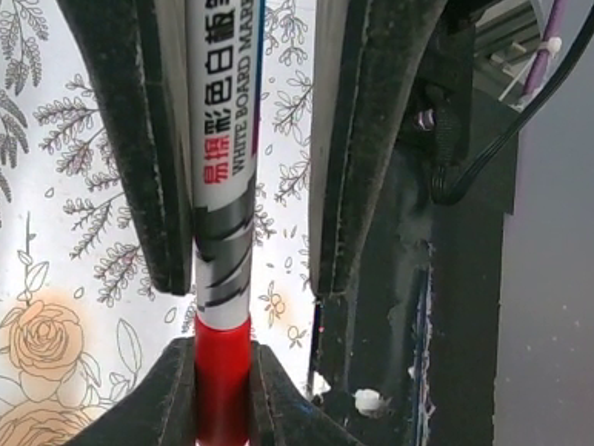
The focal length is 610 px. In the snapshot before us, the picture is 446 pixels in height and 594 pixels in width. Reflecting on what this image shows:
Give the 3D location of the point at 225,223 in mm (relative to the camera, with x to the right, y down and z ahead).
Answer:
(-11, 0, 96)

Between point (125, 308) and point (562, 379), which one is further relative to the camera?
point (562, 379)

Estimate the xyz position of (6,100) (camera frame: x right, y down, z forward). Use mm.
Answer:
(-103, -44, 208)

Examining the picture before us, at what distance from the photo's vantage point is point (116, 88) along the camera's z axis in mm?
73

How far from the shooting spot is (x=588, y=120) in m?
0.42

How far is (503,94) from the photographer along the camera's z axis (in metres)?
0.37

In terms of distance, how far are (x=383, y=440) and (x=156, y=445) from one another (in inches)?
8.82

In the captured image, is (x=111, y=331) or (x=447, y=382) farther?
(x=447, y=382)

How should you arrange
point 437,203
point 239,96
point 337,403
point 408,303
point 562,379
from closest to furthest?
point 239,96 → point 337,403 → point 408,303 → point 437,203 → point 562,379

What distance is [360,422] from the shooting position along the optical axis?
27.8cm

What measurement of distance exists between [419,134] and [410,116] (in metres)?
0.01

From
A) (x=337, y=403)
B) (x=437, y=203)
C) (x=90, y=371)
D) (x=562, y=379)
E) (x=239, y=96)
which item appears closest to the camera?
(x=239, y=96)

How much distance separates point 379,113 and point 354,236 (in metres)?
0.02

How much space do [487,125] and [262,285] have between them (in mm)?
178

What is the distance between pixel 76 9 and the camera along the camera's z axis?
0.07 metres

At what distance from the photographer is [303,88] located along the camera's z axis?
288 millimetres

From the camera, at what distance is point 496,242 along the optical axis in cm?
34.9

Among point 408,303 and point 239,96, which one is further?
point 408,303

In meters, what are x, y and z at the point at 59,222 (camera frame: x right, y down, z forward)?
(-0.086, -0.001, 0.211)

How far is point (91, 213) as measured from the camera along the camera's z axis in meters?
0.22

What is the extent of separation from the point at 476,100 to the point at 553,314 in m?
0.13

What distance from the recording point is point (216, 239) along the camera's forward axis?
98 millimetres

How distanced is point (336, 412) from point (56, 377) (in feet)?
0.42
